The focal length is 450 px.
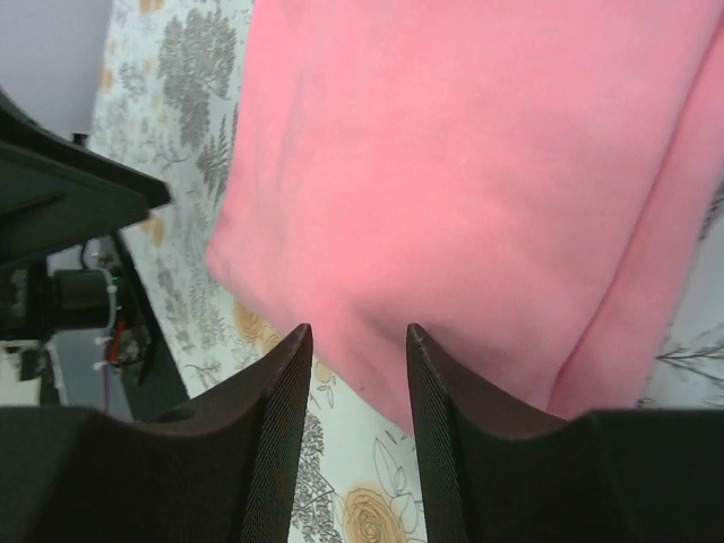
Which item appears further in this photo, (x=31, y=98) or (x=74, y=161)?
(x=31, y=98)

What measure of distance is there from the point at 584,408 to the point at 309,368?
8.2 cm

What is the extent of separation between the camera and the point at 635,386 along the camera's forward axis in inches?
4.79

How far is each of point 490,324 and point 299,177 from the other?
4.26 inches

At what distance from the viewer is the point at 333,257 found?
178mm

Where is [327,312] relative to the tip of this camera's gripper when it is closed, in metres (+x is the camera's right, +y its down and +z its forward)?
(-0.013, -0.005, 0.029)

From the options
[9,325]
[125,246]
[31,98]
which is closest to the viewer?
[9,325]

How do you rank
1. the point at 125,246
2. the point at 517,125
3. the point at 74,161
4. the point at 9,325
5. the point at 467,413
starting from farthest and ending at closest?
the point at 125,246 → the point at 9,325 → the point at 74,161 → the point at 517,125 → the point at 467,413

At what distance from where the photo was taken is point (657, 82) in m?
0.109

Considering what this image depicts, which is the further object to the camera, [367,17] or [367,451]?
[367,451]

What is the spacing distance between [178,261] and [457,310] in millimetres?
290

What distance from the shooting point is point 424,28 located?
0.513ft

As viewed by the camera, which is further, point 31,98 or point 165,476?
point 31,98

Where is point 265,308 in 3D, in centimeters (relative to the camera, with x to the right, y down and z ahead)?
(-4.6, 1.5, 21.0)

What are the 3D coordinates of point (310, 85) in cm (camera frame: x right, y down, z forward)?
(-2.3, -8.6, 19.9)

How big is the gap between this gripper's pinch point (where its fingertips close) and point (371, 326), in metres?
0.019

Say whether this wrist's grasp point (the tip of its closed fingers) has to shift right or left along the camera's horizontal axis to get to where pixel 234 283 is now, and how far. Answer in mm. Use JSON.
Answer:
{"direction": "left", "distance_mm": 66}

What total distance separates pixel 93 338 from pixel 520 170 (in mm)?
609

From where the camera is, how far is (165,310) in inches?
15.30

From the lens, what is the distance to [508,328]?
0.135m

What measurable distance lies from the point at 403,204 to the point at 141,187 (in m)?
0.158

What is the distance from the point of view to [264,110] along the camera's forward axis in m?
0.226

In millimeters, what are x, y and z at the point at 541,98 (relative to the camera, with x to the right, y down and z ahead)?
(51, -51, 127)

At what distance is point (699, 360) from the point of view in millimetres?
116

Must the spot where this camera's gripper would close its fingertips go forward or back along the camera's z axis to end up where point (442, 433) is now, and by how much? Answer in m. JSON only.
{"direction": "back", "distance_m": 0.070}

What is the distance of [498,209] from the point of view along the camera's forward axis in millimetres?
136

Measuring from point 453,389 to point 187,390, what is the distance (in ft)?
1.044
